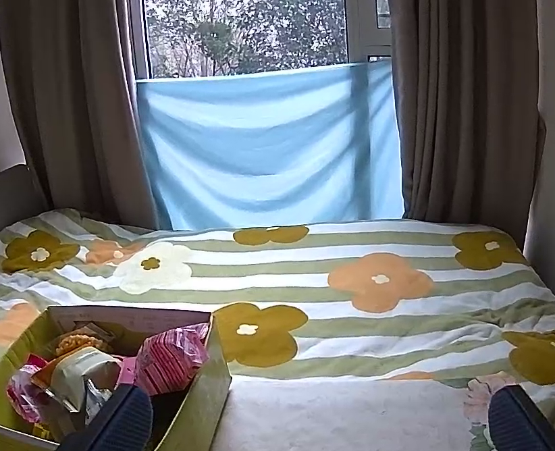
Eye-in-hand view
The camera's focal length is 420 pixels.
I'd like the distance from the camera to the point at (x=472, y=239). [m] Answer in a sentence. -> Along the camera's viewing axis, the point at (x=472, y=239) is 1.186 metres out.
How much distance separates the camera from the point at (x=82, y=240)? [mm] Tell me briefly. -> The depth of the point at (x=82, y=240) is 1387 millimetres.
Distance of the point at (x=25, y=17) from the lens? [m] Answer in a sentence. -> Along the camera's viewing axis, the point at (x=25, y=17) is 1.466 metres out.
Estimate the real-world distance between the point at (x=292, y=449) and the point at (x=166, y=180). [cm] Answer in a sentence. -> The actual distance between the point at (x=292, y=449) and the point at (x=166, y=180) is close to 140.1 centimetres.
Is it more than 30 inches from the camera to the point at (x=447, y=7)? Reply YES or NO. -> YES
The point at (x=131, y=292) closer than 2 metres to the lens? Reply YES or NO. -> YES
